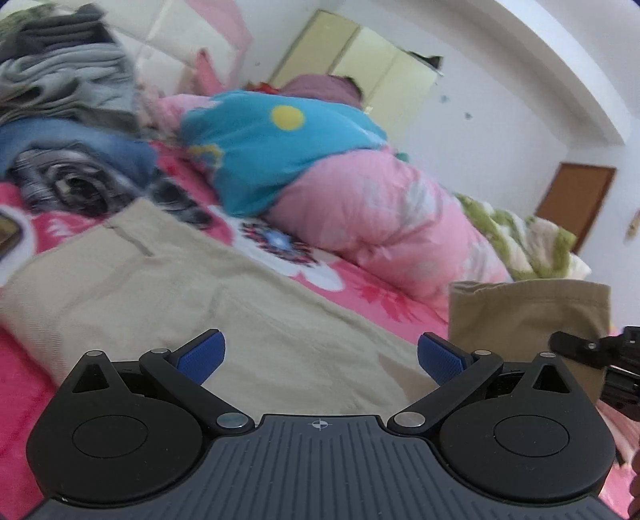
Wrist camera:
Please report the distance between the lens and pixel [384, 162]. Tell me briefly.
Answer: 544 mm from the camera.
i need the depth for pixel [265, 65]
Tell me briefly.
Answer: Roughly 1711 mm from the viewpoint.
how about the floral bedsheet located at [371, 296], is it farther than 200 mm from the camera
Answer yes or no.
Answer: yes
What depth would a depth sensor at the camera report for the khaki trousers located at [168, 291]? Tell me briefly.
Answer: 192 mm from the camera.
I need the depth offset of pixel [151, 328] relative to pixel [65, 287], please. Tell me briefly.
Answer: Pixel [151, 328] sits 38 mm further back.
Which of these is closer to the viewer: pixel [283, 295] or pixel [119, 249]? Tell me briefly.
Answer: That's pixel [119, 249].
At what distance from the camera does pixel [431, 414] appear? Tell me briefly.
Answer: 63 mm, roughly.
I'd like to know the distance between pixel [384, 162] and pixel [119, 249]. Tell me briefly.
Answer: My estimate is 487 mm.
